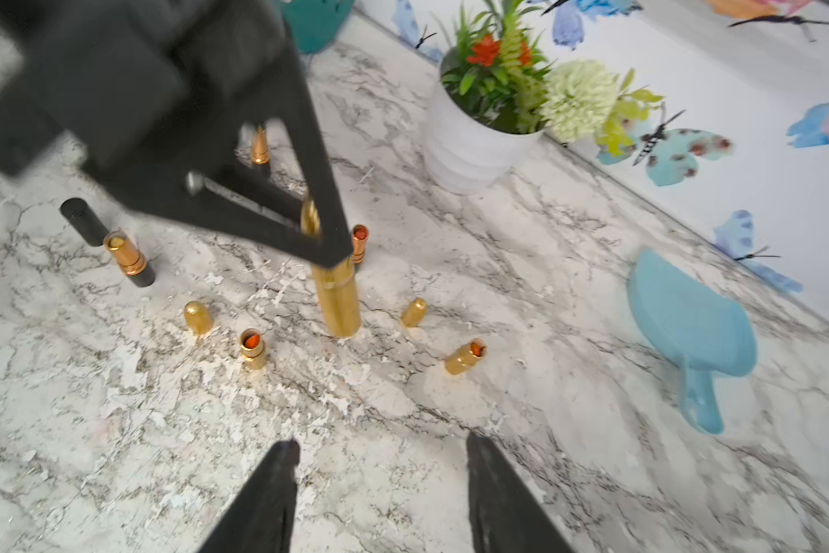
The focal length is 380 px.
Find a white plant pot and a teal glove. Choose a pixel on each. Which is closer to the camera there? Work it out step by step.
White plant pot: at (469, 154), depth ≈ 38.7 cm
Teal glove: at (315, 13), depth ≈ 55.2 cm
Compare the depths: 38.7 < 55.2
Closer: white plant pot
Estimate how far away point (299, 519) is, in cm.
28.4
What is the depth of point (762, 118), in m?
0.424
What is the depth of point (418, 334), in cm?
36.9
